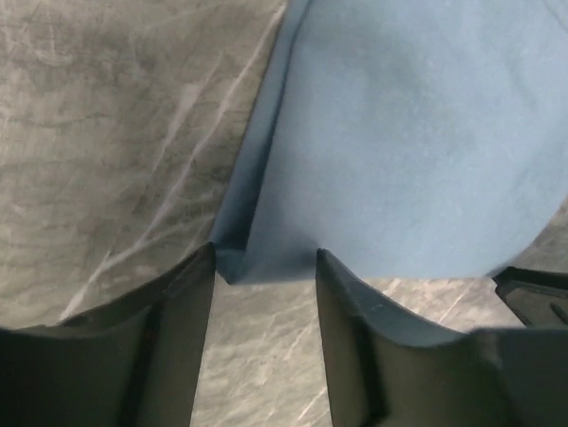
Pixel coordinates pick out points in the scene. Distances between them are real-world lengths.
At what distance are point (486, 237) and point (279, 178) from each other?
0.18m

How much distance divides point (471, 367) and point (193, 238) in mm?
132

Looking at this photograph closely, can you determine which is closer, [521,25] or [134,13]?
[134,13]

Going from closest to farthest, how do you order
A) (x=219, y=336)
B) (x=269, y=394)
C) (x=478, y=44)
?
(x=478, y=44), (x=219, y=336), (x=269, y=394)

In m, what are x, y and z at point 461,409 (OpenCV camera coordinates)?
(0.018, 0.020, 0.038)

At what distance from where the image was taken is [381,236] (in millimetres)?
193

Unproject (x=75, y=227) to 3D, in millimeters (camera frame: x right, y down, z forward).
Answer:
(-73, 5, 128)

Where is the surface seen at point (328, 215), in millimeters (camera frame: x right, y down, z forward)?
(20, 1, 170)

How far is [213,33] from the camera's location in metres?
0.12

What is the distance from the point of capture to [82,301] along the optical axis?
5.61 inches

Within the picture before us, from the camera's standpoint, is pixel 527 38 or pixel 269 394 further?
pixel 269 394

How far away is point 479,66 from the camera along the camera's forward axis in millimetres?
173

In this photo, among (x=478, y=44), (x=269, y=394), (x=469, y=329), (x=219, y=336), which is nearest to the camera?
(x=478, y=44)

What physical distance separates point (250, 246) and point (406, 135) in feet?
0.29

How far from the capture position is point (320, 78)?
0.14 metres

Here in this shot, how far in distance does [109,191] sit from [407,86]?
12.7cm

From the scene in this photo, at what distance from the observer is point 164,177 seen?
0.446 feet

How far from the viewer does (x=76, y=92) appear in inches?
4.30

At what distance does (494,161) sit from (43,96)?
0.724ft

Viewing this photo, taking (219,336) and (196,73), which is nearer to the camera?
(196,73)

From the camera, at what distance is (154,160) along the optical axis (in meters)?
0.13

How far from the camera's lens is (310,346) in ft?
0.79

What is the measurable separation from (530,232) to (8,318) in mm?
346
